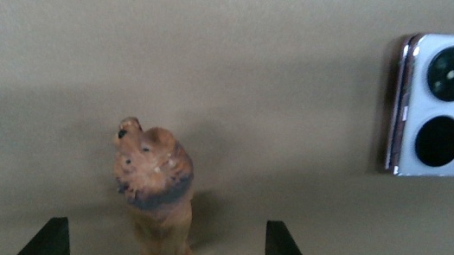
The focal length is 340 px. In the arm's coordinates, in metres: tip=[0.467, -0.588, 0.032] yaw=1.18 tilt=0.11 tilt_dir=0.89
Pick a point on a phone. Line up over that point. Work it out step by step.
Phone: at (425, 134)
Where the gripper would land: (168, 240)
Error right in the picture ≈ 0.150 m
Error up in the picture ≈ 0.043 m
Picture right, in the arm's axes = (cos(yaw), sin(yaw)) = (cos(1.18), sin(1.18)) = (0.381, 0.925)
Picture up, in the arm's axes = (-sin(yaw), cos(yaw)) = (-0.925, 0.381)
Move = error right × picture right + error up × picture up = 0.150 × (0.381, 0.925) + 0.043 × (-0.925, 0.381) = (0.017, 0.155) m
Goal = tip + move = (0.467, -0.588) + (0.017, 0.155) = (0.484, -0.433) m
Distance to move = √(0.017² + 0.155²) = 0.156 m
Lined up before moving (within 0.02 m)? 0.156 ≥ 0.02, so no
